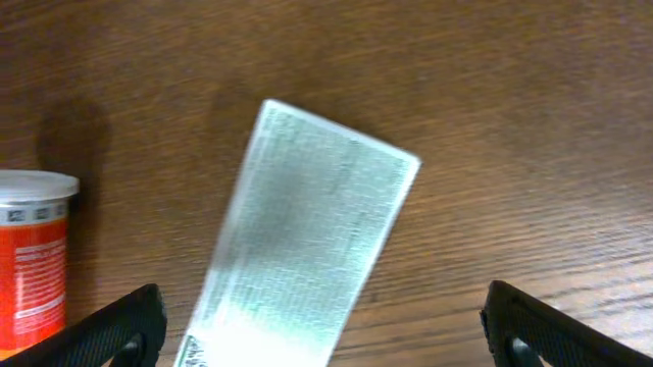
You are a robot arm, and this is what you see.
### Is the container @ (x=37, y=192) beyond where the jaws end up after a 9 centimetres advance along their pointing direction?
no

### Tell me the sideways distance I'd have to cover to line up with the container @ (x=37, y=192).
left 11.1 centimetres

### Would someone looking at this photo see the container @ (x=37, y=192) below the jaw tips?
no

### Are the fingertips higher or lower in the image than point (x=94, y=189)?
lower

